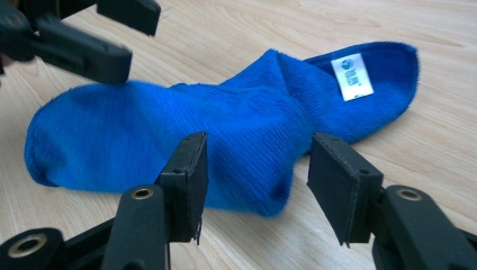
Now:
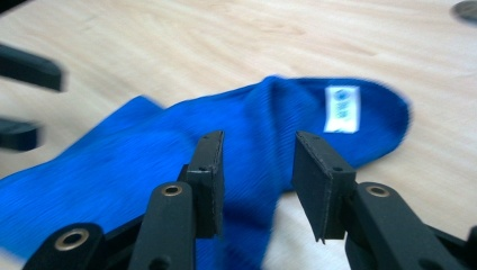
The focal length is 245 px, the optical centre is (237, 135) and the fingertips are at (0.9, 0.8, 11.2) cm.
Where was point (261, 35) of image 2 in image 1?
[335, 26]
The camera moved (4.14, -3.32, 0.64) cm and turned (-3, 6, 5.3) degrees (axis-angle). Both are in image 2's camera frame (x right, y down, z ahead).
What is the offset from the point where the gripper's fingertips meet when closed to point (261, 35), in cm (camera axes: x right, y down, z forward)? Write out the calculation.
Same point in image 1: (335, 26)
Lens distortion: small
Corrected for the turn = (335, 26) rotated by (3, -6, -5.3) degrees = (298, 7)
Parallax in x = 298 - 261 = 37 px
Pixels from centre = 298 - 237 = 61 px
Depth = (focal length * move right - pixels from centre * move ahead) / parallax = (245 * 4.14 - 61 * 0.64) / 37 = (1014.3 - 39.04) / 37 = 975.26 / 37 = 26.4 cm
Right of the camera = (x - centre x) * depth / focal length = (261 - 237) * 26.4 / 245 = 2.6 cm
Down from the camera = (y - centre y) * depth / focal length = (35 - 135) * 26.4 / 245 = -10.8 cm
Offset = (right, down, depth) - fingertips = (2.6, -10.8, 26.4) - (0.9, 0.8, 11.2) = (1.7, -11.6, 15.2) cm
If I closed now, would that point be between the fingertips? no
